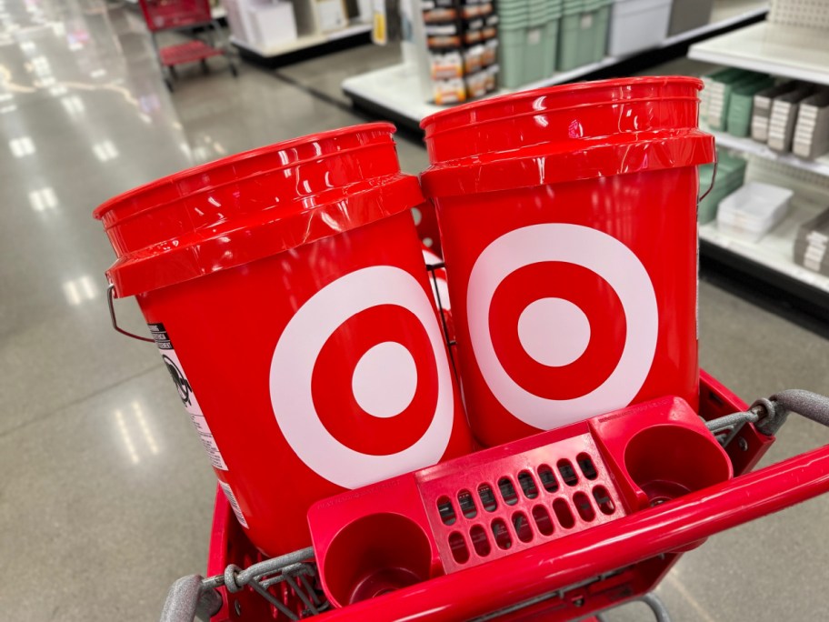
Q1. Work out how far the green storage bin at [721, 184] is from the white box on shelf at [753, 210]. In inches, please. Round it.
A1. 5

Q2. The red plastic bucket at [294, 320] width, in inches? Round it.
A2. 12

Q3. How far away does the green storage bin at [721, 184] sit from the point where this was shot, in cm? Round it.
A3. 211

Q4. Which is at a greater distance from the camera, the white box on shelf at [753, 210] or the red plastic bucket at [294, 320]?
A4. white box on shelf

